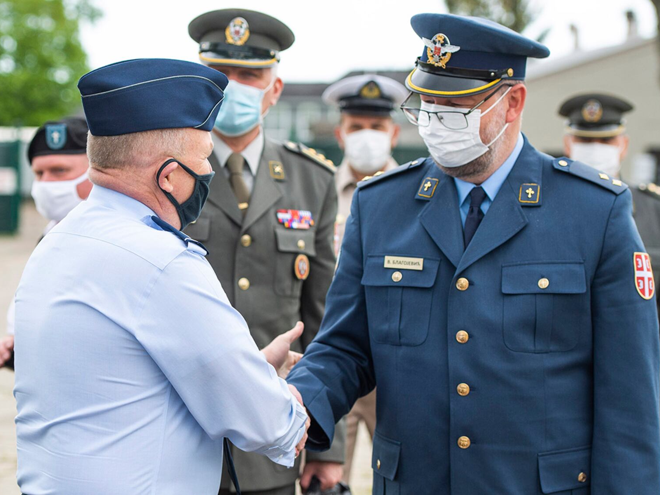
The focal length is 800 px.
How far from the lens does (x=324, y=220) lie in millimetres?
3420

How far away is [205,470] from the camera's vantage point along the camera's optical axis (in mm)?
1948

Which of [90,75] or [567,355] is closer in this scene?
[90,75]

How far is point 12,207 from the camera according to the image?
19.4 meters

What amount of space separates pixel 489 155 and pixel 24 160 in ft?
61.5

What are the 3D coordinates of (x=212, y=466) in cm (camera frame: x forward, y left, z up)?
(198, 29, -54)

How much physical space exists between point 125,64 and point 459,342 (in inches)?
47.5

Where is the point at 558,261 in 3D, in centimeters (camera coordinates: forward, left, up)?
(230, -66, -4)

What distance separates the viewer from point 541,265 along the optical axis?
7.59ft

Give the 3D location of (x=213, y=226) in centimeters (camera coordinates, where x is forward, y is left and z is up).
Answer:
(311, 45, 8)

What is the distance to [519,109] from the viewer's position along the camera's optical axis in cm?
259

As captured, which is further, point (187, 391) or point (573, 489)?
point (573, 489)

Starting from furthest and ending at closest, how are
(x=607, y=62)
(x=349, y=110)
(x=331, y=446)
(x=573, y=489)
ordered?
(x=607, y=62)
(x=349, y=110)
(x=331, y=446)
(x=573, y=489)

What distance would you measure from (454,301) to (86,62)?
43.2 meters

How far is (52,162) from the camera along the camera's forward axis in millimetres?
3641

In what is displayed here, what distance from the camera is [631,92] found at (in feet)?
70.5

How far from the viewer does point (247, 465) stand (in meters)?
3.01

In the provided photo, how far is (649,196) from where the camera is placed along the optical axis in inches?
161

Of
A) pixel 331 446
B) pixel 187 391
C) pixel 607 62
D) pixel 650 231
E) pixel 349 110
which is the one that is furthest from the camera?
pixel 607 62

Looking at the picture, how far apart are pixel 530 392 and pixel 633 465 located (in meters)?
0.34

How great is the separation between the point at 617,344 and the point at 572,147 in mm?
2767

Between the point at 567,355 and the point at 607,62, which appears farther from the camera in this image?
the point at 607,62

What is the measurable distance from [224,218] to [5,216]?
1796 cm
